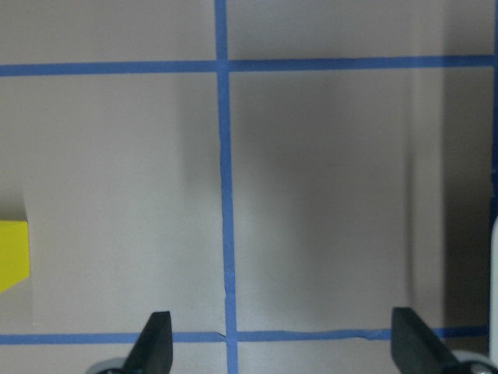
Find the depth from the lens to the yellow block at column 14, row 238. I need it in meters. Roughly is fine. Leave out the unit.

0.31

